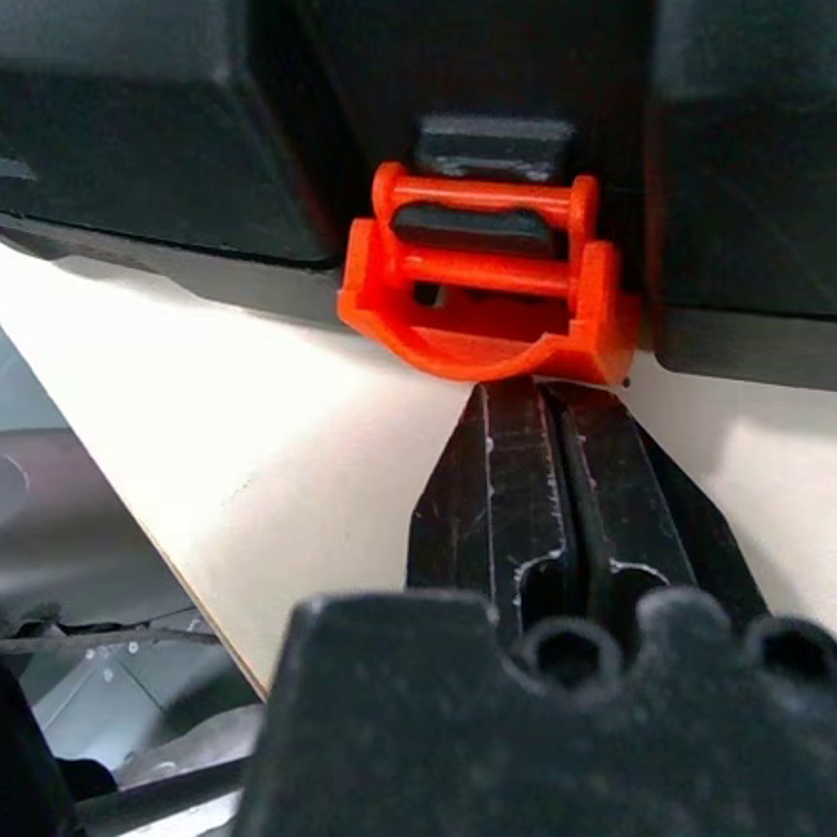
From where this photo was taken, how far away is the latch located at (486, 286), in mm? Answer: 75 millimeters or so.
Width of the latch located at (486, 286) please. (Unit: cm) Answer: Around 2.6 centimeters across.
